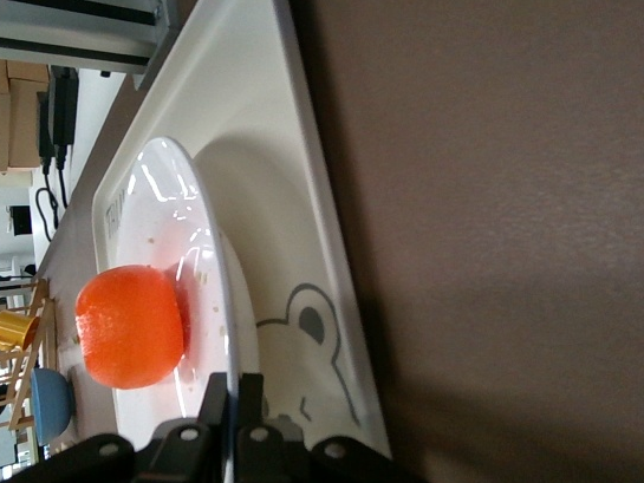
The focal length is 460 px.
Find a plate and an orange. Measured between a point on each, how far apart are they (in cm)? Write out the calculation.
Plate: pixel (162, 224), depth ≈ 26.1 cm
Orange: pixel (130, 331), depth ≈ 24.7 cm
Difference in the image plane ≈ 6.0 cm
Depth difference = 26.1 - 24.7 = 1.4 cm
Total distance = √(difference in the image plane² + depth difference²) = √(6.0² + 1.4²) = 6.2 cm
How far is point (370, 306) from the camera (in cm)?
16.0
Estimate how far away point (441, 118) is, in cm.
13.1
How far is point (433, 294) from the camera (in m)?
0.137
